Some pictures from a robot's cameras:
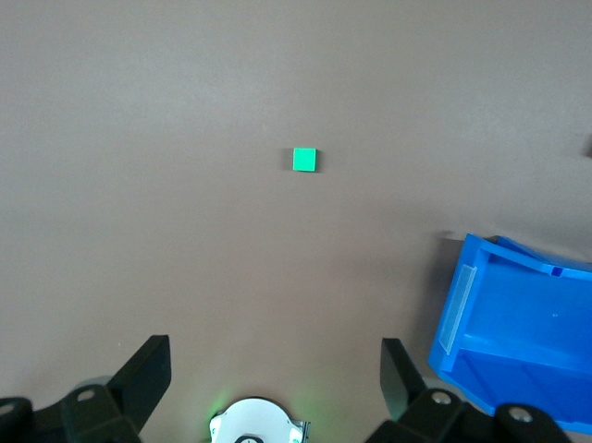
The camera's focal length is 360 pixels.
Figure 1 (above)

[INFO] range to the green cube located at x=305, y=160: 555 mm
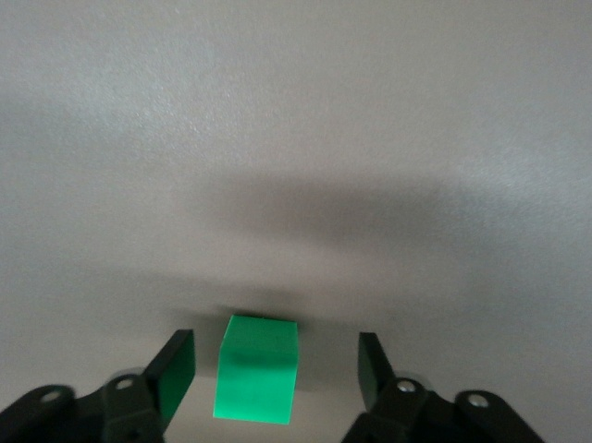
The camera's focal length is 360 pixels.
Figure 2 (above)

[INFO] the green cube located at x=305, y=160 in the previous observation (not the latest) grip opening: 38 mm
